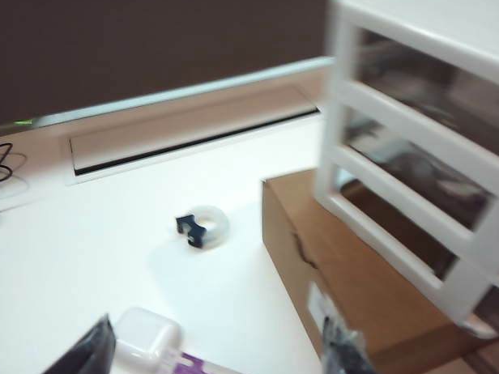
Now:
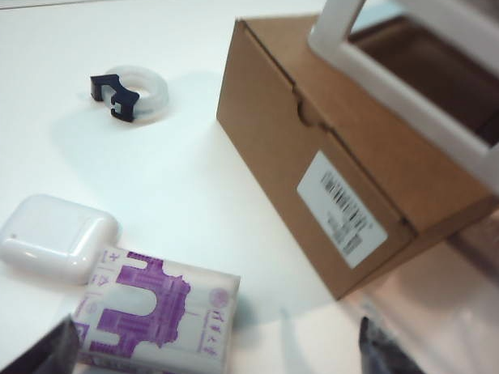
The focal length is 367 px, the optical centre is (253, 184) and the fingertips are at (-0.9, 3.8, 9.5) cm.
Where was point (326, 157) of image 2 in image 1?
[317, 286]
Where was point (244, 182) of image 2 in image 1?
[277, 294]
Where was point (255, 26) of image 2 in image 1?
[275, 184]
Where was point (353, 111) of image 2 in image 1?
[338, 249]
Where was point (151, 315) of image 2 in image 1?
out of view
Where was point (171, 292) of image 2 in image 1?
out of view
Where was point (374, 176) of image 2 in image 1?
[343, 306]
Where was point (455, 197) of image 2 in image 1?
[411, 326]
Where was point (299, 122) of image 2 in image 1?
[300, 258]
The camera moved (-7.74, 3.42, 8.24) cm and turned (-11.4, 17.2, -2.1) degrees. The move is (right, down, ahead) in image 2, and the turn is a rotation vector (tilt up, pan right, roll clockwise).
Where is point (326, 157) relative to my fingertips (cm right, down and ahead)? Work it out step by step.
Same point in image 1: (317, 286)
Lens distortion: small
With the camera's turn undone = (317, 286) rotated by (11.4, -17.2, 2.1) degrees = (203, 210)
Shift in x = 203 - 326 = -123 px
Pixels from centre = 203 - 253 = -50 px
Depth = (focal length * move right - pixels from centre * move ahead) / shift = (367 * (-7.74) - (-50) * 8.24) / (-123) = (-2840.58 - (-412)) / (-123) = -2428.58 / (-123) = 19.7 cm
Right of the camera = (x - centre x) * depth / focal length = (326 - 253) * 19.7 / 367 = 3.9 cm
Down from the camera = (y - centre y) * depth / focal length = (157 - 184) * 19.7 / 367 = -1.4 cm
From the fingertips = (right, down, depth) - fingertips = (3.9, -1.4, 19.7) - (-0.9, 3.8, 9.5) = (4.8, -5.2, 10.2) cm
Between the fingers? no
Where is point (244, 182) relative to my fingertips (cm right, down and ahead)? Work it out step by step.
Same point in image 1: (277, 294)
Lens distortion: small
With the camera's turn undone = (277, 294) rotated by (11.4, -17.2, 2.1) degrees = (163, 218)
Shift in x = 163 - 244 = -81 px
Pixels from centre = 163 - 253 = -90 px
Depth = (focal length * move right - pixels from centre * move ahead) / shift = (367 * (-7.74) - (-90) * 8.24) / (-81) = (-2840.58 - (-741.6)) / (-81) = -2098.98 / (-81) = 25.9 cm
Right of the camera = (x - centre x) * depth / focal length = (244 - 253) * 25.9 / 367 = -0.6 cm
Down from the camera = (y - centre y) * depth / focal length = (182 - 184) * 25.9 / 367 = -0.1 cm
From the fingertips = (right, down, depth) - fingertips = (-0.6, -0.1, 25.9) - (-0.9, 3.8, 9.5) = (0.3, -3.9, 16.4) cm
Between the fingers? no
